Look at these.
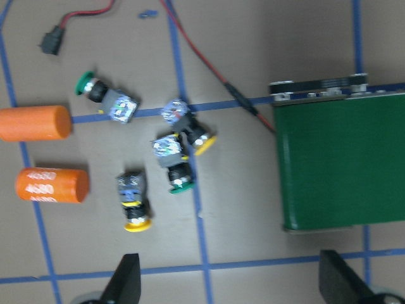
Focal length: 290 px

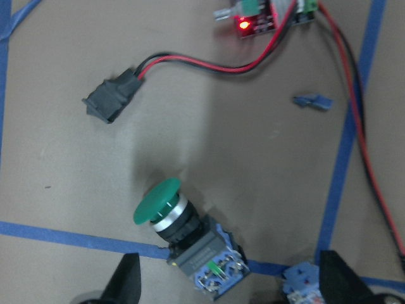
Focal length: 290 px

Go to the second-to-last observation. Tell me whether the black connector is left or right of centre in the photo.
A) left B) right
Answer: A
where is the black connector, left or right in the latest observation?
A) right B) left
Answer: B
